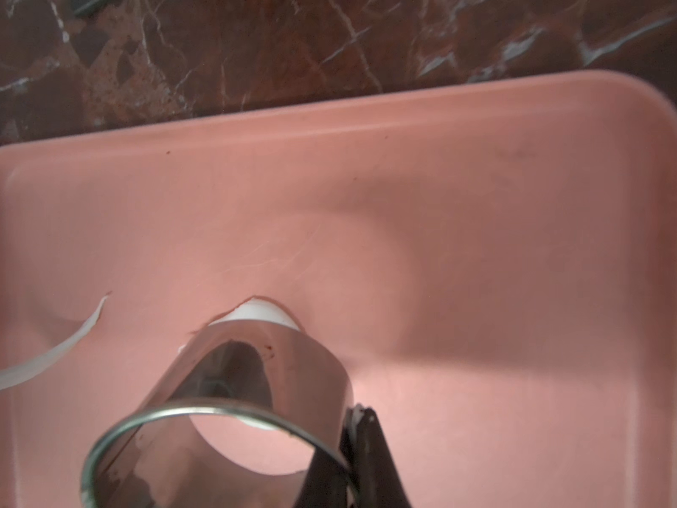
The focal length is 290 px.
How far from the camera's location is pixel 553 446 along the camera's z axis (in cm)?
11.9

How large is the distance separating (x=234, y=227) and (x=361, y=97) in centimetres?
9.0

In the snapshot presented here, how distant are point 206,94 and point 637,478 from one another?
0.263 metres

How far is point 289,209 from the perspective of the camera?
5.90 inches

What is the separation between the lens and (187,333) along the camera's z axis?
16.9cm

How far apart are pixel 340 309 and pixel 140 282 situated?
0.410ft

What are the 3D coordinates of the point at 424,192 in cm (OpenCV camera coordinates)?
(4.0, -2.6, 13.1)

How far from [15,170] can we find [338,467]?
275 mm

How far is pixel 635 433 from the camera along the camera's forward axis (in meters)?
0.110

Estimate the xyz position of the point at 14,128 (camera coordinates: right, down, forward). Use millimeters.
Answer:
(-223, -81, 207)

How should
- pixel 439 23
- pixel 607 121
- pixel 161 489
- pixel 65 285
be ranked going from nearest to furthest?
pixel 161 489 → pixel 607 121 → pixel 439 23 → pixel 65 285

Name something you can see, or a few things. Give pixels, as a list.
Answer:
- shiny ring cutter (260,366)

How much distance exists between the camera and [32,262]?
0.202 m

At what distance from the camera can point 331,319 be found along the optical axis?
5.70 inches

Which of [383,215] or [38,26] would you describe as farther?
[38,26]

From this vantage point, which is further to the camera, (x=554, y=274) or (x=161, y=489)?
(x=554, y=274)

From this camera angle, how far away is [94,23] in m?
0.186

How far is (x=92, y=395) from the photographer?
0.190 metres
